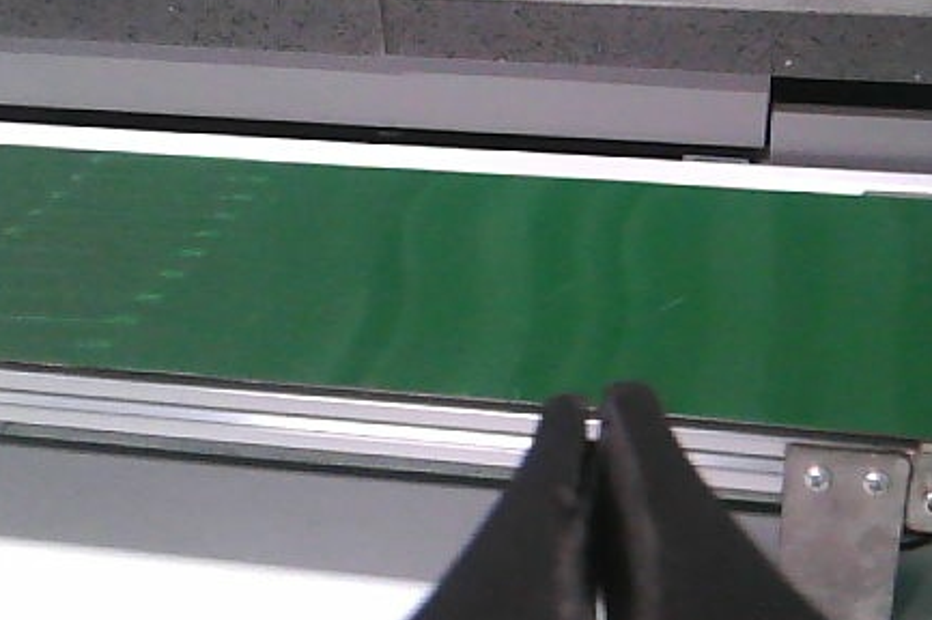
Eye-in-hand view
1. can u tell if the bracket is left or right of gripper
Right
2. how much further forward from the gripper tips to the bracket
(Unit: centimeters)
Roughly 15.2 centimeters
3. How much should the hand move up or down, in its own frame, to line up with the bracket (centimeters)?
Down by 11.5 centimeters
